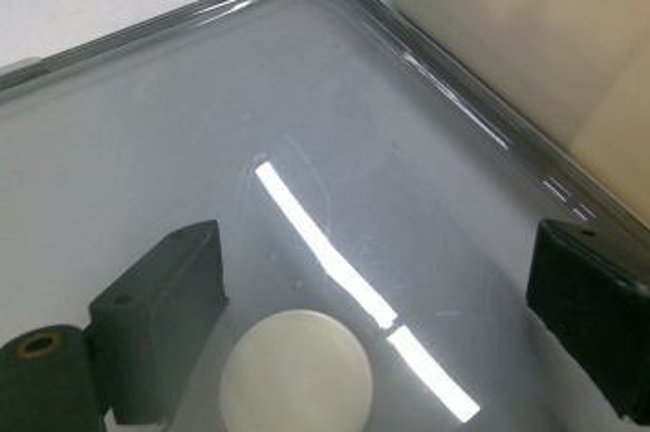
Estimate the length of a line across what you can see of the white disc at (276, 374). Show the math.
Physical span ≈ 3.6 cm
Opposite edges: (222, 374), (370, 374)
Span in the image = 370 − 222 = 148 px
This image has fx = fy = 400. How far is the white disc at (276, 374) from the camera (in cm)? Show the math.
Distance = focal length × physical span / span in the image = 400 × 3.6 / 148 = 9.7 cm
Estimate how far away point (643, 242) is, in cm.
11.2
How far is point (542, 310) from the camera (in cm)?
8.6
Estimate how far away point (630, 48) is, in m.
0.094
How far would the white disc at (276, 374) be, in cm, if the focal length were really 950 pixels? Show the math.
Distance = focal length × physical span / span in the image = 950 × 3.6 / 148 = 23.1 cm
